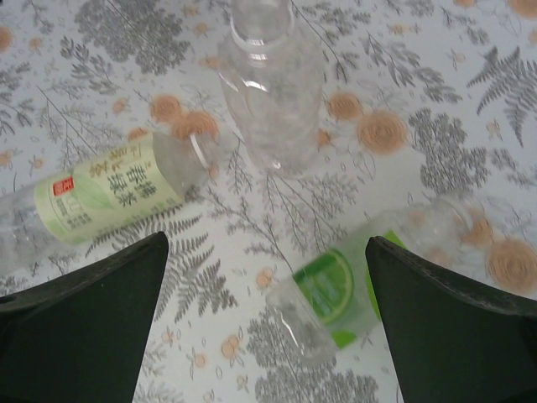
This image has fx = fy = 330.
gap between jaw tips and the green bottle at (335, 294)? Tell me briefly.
My estimate: 3.2 inches.
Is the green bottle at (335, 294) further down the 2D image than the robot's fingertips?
Yes.
